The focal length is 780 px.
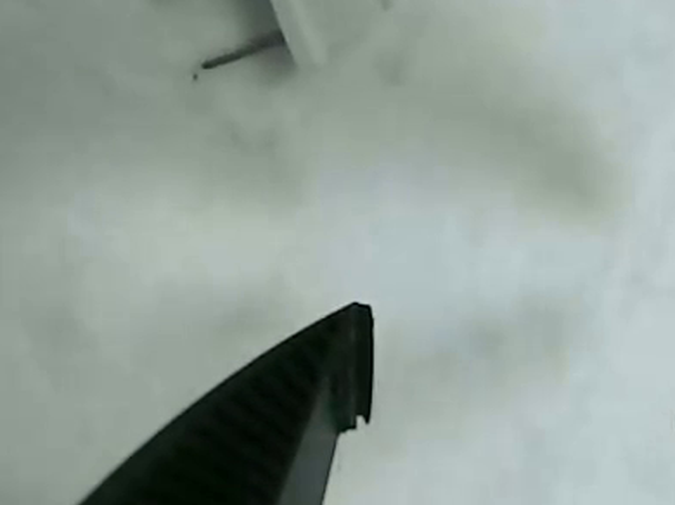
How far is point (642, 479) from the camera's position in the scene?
17.0 centimetres

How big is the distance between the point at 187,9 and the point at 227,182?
32 mm

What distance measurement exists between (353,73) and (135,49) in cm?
3.8

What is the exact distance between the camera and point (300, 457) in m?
0.100

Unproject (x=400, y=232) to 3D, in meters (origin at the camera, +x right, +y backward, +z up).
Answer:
(0.012, -0.149, 0.004)

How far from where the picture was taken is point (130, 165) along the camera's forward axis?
0.489 ft

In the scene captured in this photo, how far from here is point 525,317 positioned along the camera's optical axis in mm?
155

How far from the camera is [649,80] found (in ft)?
0.427

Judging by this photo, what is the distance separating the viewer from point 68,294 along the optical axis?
0.164 meters

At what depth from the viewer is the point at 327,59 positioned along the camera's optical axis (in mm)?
136

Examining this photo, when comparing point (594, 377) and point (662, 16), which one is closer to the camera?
point (662, 16)

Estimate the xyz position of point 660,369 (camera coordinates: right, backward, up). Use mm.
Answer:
(65, -156, -24)

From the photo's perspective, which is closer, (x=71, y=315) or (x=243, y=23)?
(x=243, y=23)

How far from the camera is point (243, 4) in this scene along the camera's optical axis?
0.435 ft

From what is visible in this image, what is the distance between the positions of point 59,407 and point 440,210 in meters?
0.095

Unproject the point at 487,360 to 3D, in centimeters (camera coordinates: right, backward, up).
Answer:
(3.1, -16.0, -2.2)

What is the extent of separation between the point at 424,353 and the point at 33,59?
92mm

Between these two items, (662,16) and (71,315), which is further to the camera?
(71,315)

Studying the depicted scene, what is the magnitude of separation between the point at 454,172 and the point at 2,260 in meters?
0.091

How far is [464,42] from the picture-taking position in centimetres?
13.1

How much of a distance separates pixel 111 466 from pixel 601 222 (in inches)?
4.76
